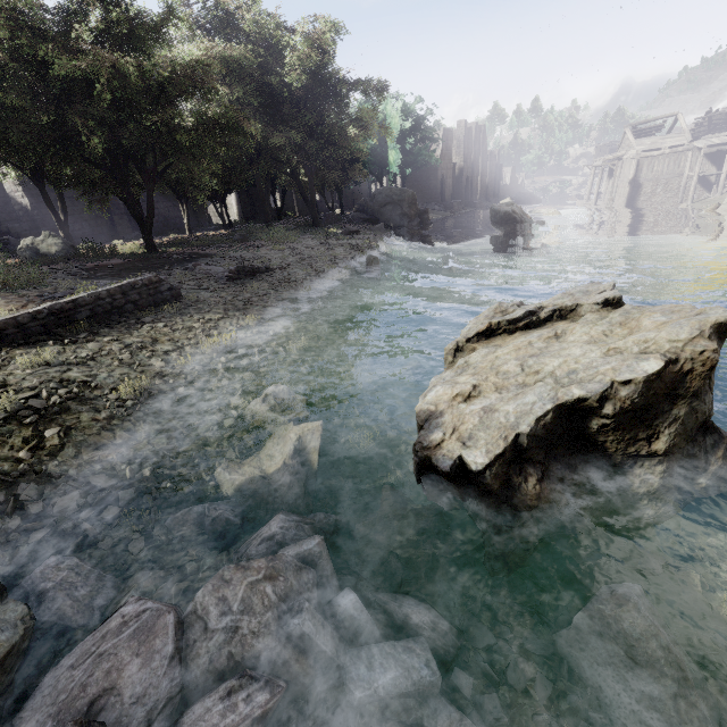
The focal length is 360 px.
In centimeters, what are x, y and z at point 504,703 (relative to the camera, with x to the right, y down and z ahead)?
(115, 276, 295)

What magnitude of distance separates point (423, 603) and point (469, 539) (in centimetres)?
98

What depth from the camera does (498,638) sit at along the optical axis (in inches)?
133

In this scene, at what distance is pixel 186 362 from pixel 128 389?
1449 millimetres

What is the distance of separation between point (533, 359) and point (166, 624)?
3965mm

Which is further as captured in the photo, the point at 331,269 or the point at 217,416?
the point at 331,269

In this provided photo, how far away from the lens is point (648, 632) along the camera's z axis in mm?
2686

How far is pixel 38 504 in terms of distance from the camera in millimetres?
3729

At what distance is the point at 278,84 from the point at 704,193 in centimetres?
4657

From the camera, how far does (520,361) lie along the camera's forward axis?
3973mm

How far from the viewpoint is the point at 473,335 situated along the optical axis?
517 cm

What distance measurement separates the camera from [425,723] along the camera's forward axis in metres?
2.69

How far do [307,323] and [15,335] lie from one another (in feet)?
18.1

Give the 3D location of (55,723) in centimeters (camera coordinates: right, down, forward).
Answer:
(-192, 224, 226)

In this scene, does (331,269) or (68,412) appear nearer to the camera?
(68,412)

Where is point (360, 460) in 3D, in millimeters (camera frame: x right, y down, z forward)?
(-42, 1438, 5383)

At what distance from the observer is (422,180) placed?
5422 cm

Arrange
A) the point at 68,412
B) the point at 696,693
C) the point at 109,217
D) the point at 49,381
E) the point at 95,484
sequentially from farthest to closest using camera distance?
1. the point at 109,217
2. the point at 49,381
3. the point at 68,412
4. the point at 95,484
5. the point at 696,693

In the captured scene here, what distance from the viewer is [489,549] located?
374 centimetres

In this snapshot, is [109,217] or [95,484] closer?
[95,484]

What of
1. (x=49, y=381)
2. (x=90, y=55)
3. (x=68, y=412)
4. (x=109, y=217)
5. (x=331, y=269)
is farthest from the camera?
(x=109, y=217)

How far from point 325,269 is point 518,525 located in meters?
12.3

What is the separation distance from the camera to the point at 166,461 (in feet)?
15.5
